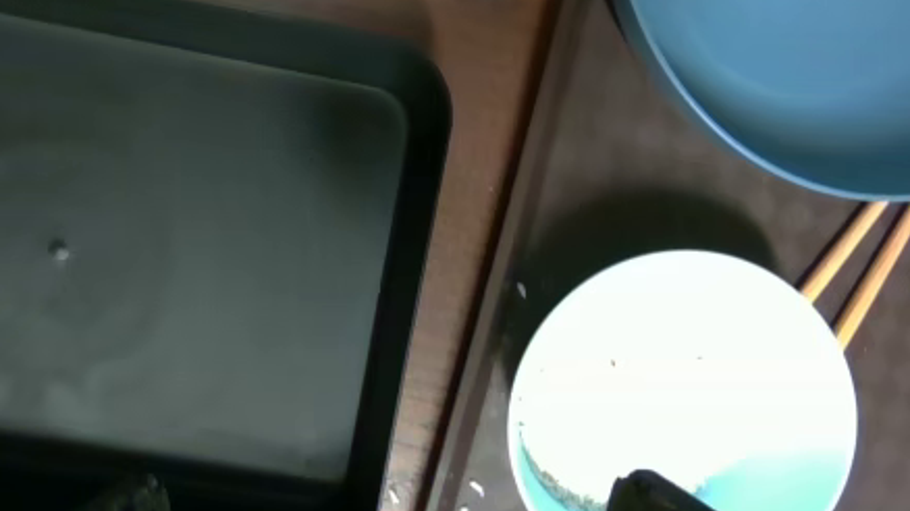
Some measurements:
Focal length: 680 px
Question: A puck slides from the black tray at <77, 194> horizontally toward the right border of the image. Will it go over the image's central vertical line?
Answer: Yes

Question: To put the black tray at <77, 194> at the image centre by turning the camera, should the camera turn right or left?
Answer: Left

